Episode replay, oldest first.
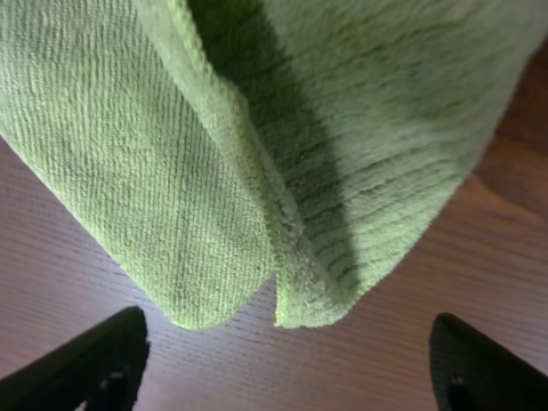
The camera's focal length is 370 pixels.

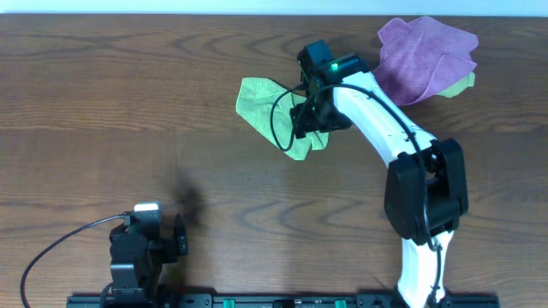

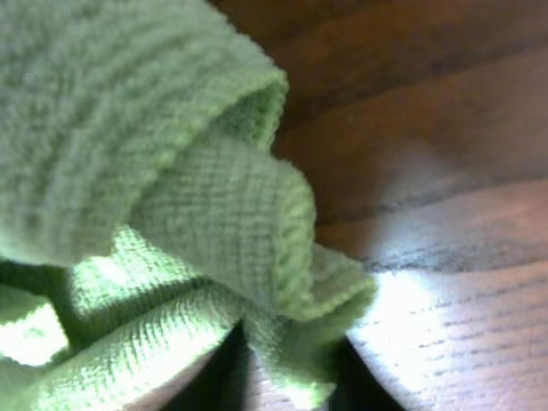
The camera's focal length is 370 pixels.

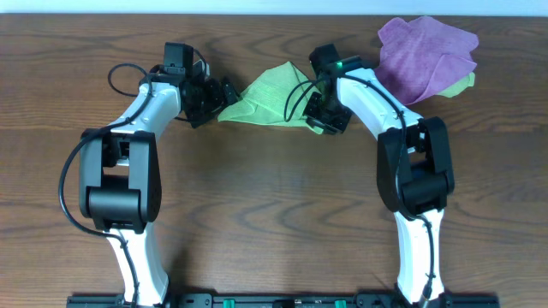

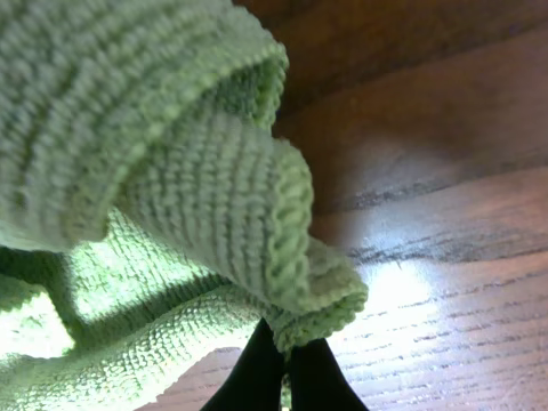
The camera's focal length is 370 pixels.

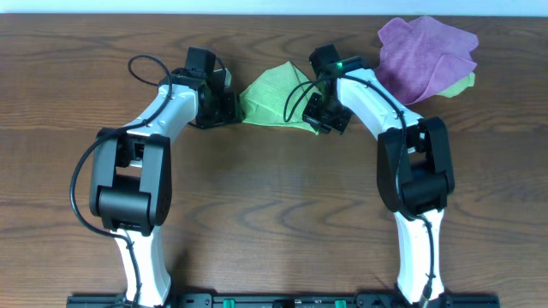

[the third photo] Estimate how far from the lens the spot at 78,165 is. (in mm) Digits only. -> 55
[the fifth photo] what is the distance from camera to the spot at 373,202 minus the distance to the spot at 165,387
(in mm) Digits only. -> -29
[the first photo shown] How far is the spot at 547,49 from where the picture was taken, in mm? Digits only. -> 117
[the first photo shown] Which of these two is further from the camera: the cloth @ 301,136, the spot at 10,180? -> spot at 10,180
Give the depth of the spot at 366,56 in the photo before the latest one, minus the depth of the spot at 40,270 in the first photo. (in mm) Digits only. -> -117
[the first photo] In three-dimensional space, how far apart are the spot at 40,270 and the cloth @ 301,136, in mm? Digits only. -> 143
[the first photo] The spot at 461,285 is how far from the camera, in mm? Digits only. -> 154
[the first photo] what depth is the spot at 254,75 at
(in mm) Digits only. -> 121
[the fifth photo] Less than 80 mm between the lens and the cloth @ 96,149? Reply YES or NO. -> YES.
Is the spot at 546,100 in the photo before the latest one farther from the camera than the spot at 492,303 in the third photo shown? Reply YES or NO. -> NO.
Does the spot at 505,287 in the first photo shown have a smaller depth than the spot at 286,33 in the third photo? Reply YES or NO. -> NO.
